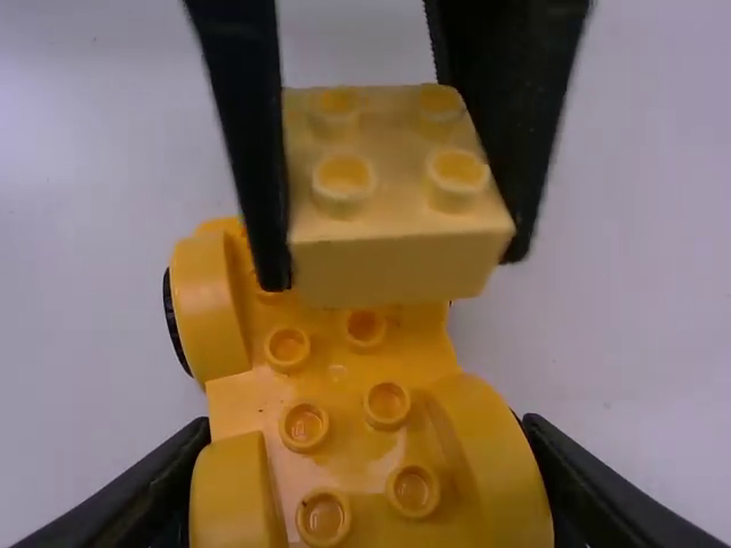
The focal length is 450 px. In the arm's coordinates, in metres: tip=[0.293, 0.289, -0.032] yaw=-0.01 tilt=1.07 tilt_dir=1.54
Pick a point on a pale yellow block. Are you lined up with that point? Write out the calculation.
Pale yellow block: at (388, 218)
Where the gripper would land if it went straight down: (370, 443)
Gap right in the image ≈ 0.001 m
Gap up in the image ≈ 0.017 m
Image right, in the arm's axes = (cos(yaw), sin(yaw)) = (cos(-0.01), sin(-0.01)) = (1.000, -0.010)
Image up, in the arm's axes = (-sin(yaw), cos(yaw)) = (0.010, 1.000)
Move = gap right × image right + gap up × image up = 0.001 × (1.000, -0.010) + 0.017 × (0.010, 1.000) = (0.001, 0.017) m
Goal = tip + move = (0.293, 0.289) + (0.001, 0.017) = (0.294, 0.306) m
Distance to move = √(0.001² + 0.017²) = 0.017 m
Lined up (within 0.02 m)? 0.017 < 0.02, so yes
